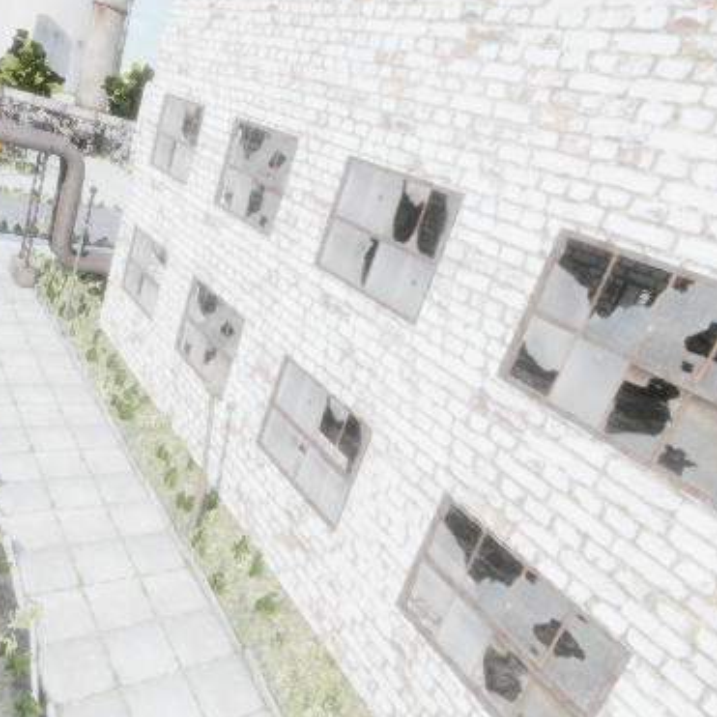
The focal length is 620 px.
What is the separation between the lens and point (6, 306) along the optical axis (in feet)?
61.7

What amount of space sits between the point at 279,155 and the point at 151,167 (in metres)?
5.22

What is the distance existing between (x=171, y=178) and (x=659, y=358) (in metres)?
13.4

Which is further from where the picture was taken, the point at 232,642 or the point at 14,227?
the point at 14,227

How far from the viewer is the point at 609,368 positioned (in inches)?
629

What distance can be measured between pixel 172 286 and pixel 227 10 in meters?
7.07

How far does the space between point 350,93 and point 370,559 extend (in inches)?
318

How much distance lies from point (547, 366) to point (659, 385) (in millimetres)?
3027

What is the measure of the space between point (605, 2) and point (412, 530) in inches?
296

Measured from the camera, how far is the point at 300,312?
1190 centimetres

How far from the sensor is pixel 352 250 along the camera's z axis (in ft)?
71.1

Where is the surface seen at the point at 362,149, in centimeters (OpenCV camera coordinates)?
(2, -370, 1075)

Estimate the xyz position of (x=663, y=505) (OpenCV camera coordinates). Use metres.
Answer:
(3.18, 1.53, 7.18)

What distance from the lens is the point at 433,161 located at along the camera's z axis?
957cm

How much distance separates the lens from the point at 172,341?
15896 millimetres

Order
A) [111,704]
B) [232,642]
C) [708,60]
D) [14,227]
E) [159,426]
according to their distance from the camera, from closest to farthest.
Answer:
[708,60] → [111,704] → [232,642] → [159,426] → [14,227]

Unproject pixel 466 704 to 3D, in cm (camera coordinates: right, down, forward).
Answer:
(138, 463, 895)

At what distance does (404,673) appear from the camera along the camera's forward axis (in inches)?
384

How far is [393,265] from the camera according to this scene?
21375 mm

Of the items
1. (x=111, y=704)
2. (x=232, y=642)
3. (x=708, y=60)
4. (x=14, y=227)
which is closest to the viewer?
(x=708, y=60)

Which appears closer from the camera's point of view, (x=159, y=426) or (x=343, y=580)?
(x=343, y=580)

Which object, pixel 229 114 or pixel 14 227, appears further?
pixel 14 227

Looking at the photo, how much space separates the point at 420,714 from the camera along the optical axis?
9.53m
